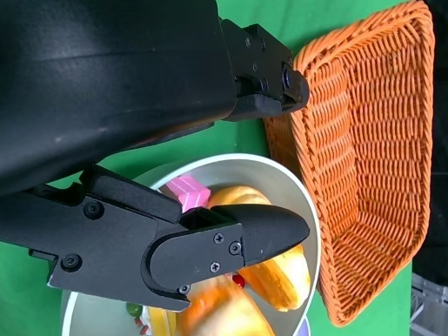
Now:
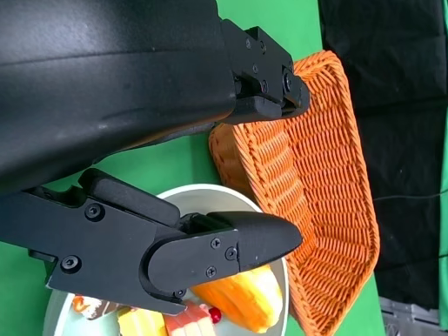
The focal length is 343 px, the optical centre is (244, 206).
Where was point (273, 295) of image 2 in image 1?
[299, 282]
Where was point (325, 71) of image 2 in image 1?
[410, 27]
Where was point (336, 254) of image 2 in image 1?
[376, 233]
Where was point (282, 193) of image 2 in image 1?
[330, 161]
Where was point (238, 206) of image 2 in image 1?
[280, 179]
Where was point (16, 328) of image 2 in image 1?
[44, 267]
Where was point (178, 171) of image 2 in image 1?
[222, 126]
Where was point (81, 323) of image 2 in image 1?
hidden
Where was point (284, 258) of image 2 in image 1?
[320, 237]
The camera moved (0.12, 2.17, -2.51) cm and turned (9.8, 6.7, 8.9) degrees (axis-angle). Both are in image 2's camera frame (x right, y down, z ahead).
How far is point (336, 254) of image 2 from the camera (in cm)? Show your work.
Match in image 1: (376, 233)
Lens distortion: small
With the camera's turn undone = (376, 233) rotated by (-9.8, -6.7, -8.9) degrees = (341, 273)
Disparity in y = 273 - 254 = 19 px
Pixels from centre = 273 - 206 = 67 px
Depth = (focal length * move down - pixels from centre * move ahead) / disparity = (343 * 2.17 - 67 * (-2.51)) / 19 = (744.31 - (-168.17)) / 19 = 912.48 / 19 = 48.0 cm
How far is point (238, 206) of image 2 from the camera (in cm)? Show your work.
Match in image 1: (280, 179)
Lens distortion: small
With the camera's turn undone = (280, 179) rotated by (-9.8, -6.7, -8.9) degrees = (240, 236)
Disparity in y = 236 - 206 = 30 px
Pixels from centre = 236 - 206 = 30 px
Depth = (focal length * move down - pixels from centre * move ahead) / disparity = (343 * 2.17 - 30 * (-2.51)) / 30 = (744.31 - (-75.3)) / 30 = 819.61 / 30 = 27.3 cm
